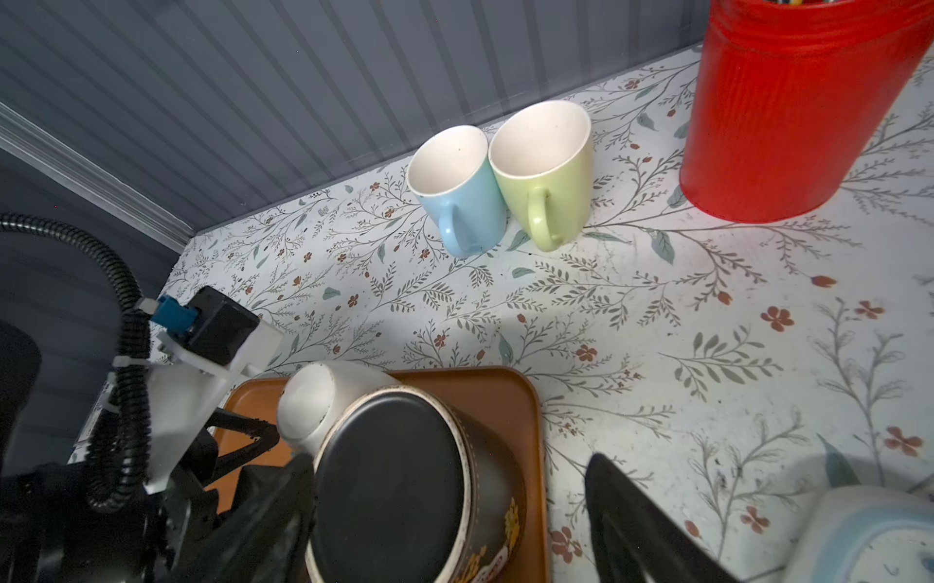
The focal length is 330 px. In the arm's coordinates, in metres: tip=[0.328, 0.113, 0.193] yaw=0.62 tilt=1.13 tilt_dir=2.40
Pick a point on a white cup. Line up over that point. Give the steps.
White cup: pixel (322, 389)
Where the gripper would land: (547, 505)
Offset right in the image ≈ -0.128 m
Offset up in the image ≈ 0.065 m
Image right, in the arm's axes = (cos(yaw), sin(yaw)) = (cos(0.62), sin(0.62)) = (0.814, 0.581)
Image up, in the arm's axes = (-sin(yaw), cos(yaw)) = (-0.581, 0.814)
Move = offset right × image right + offset up × image up = -0.128 × (0.814, 0.581) + 0.065 × (-0.581, 0.814) = (-0.142, -0.021) m
New position = tip + move = (0.328, 0.113) + (-0.142, -0.021) = (0.186, 0.092) m
Distance to move = √((-0.142)² + (-0.021)²) = 0.144 m
Lined up already (within 0.02 m)? 0.144 ≥ 0.02, so no
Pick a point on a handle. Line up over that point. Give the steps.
Handle: pixel (546, 241)
Where the gripper would land: (547, 505)
Offset right in the image ≈ 0.039 m
Offset up in the image ≈ 0.156 m
Image right, in the arm's axes = (cos(yaw), sin(yaw)) = (cos(0.62), sin(0.62)) = (0.814, 0.581)
Image up, in the arm's axes = (-sin(yaw), cos(yaw)) = (-0.581, 0.814)
Move = offset right × image right + offset up × image up = 0.039 × (0.814, 0.581) + 0.156 × (-0.581, 0.814) = (-0.059, 0.150) m
New position = tip + move = (0.328, 0.113) + (-0.059, 0.150) = (0.269, 0.263) m
Distance to move = √((-0.059)² + 0.150²) = 0.161 m
Lined up already (within 0.02 m)? 0.161 ≥ 0.02, so no
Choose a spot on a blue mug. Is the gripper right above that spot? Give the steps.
Blue mug: pixel (475, 221)
Where the gripper would land: (547, 505)
Offset right in the image ≈ -0.021 m
Offset up in the image ≈ 0.213 m
Image right, in the arm's axes = (cos(yaw), sin(yaw)) = (cos(0.62), sin(0.62)) = (0.814, 0.581)
Image up, in the arm's axes = (-sin(yaw), cos(yaw)) = (-0.581, 0.814)
Move = offset right × image right + offset up × image up = -0.021 × (0.814, 0.581) + 0.213 × (-0.581, 0.814) = (-0.141, 0.161) m
New position = tip + move = (0.328, 0.113) + (-0.141, 0.161) = (0.187, 0.274) m
Distance to move = √((-0.141)² + 0.161²) = 0.214 m
Lined up (within 0.02 m)? 0.214 ≥ 0.02, so no
